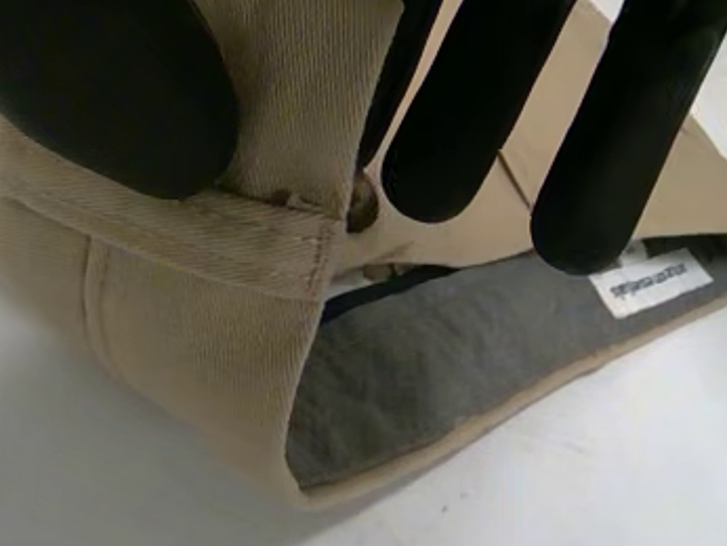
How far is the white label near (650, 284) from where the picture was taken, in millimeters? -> 298
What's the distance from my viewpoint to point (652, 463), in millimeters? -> 247
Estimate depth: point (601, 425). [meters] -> 0.245
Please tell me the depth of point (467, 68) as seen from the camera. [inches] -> 5.2
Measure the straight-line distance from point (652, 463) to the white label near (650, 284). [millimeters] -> 74
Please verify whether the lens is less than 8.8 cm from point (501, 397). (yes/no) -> no
